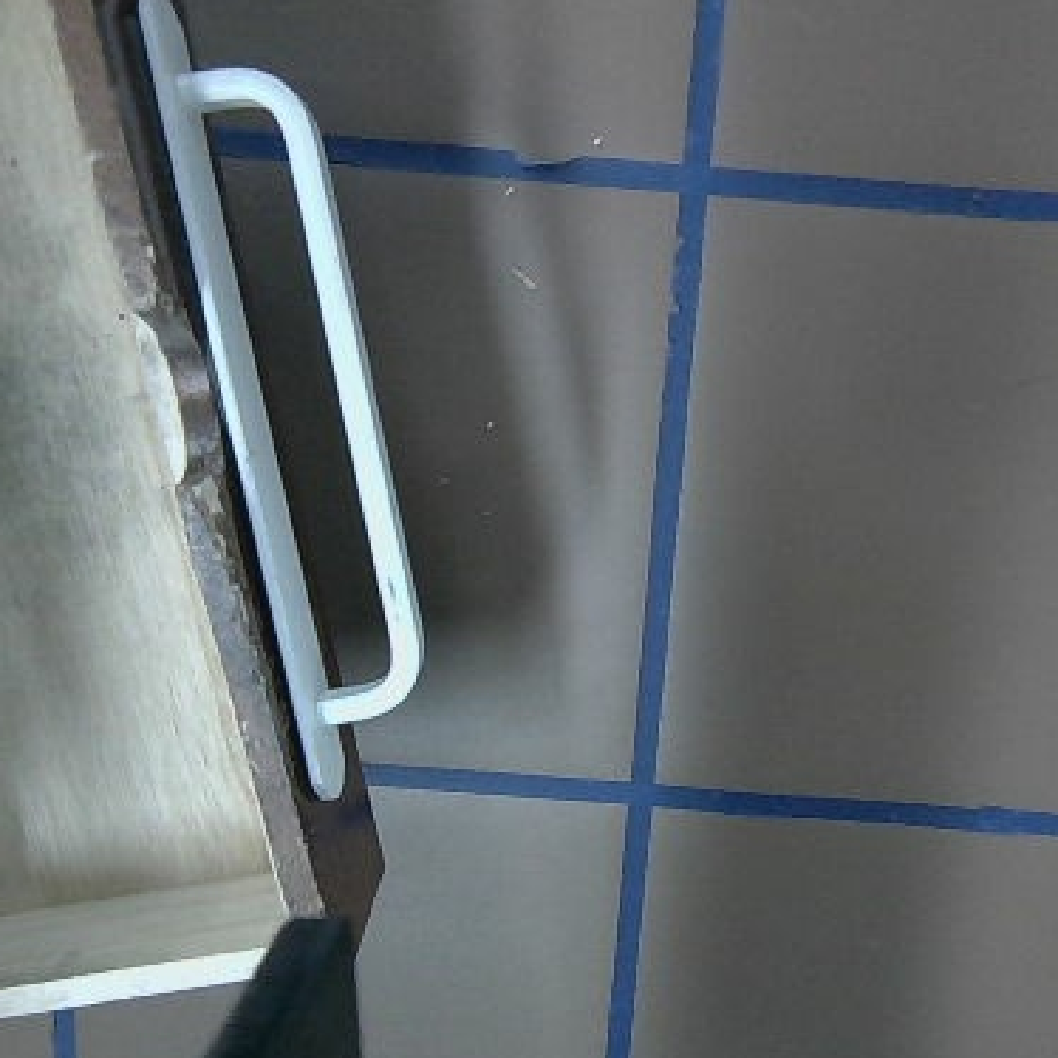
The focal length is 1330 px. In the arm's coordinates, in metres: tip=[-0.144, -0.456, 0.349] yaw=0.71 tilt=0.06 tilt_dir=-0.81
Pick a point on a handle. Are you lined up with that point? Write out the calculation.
Handle: at (190, 94)
Spot straight below the gripper: (705, 482)
Gap right in the picture: about -0.124 m
Gap up in the picture: about 0.120 m
Picture right, in the arm's axes = (cos(yaw), sin(yaw)) = (cos(0.71), sin(0.71)) = (0.758, 0.652)
Picture up, in the arm's axes = (-sin(yaw), cos(yaw)) = (-0.652, 0.758)
Move = gap right * picture right + gap up * picture up = -0.124 * (0.758, 0.652) + 0.120 * (-0.652, 0.758) = (-0.172, 0.010) m
Target = tip + move = (-0.144, -0.456) + (-0.172, 0.010) = (-0.316, -0.446) m
Distance to move = sqrt((-0.172)^2 + 0.010^2) = 0.172 m
Lined up (within 0.02 m)? 0.172 >= 0.02, so no
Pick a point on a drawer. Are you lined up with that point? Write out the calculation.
Drawer: at (21, 793)
Spot straight below the gripper: (705, 482)
Gap right in the picture: about -0.214 m
Gap up in the picture: about -0.076 m
Picture right, in the arm's axes = (cos(yaw), sin(yaw)) = (cos(0.71), sin(0.71)) = (0.758, 0.652)
Picture up, in the arm's axes = (-sin(yaw), cos(yaw)) = (-0.652, 0.758)
Move = gap right * picture right + gap up * picture up = -0.214 * (0.758, 0.652) + (-0.076) * (-0.652, 0.758) = (-0.113, -0.197) m
Target = tip + move = (-0.144, -0.456) + (-0.113, -0.197) = (-0.257, -0.653) m
Distance to move = sqrt((-0.113)^2 + (-0.197)^2) = 0.227 m
Lined up (within 0.02 m)? 0.227 >= 0.02, so no
